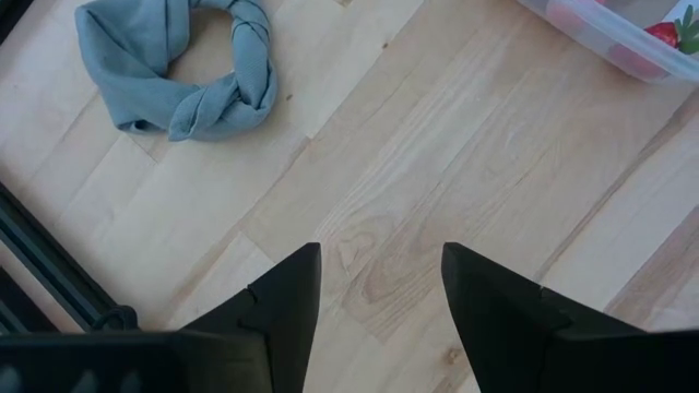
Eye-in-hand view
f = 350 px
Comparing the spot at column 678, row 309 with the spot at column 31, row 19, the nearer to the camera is the spot at column 678, row 309.
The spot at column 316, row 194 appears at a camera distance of 0.27 metres.
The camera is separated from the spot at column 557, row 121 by 0.25 metres.
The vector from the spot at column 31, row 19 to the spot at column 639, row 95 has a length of 0.51 metres.
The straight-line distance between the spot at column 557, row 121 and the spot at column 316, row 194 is 0.18 metres.
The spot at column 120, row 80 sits 0.25 metres from the camera.
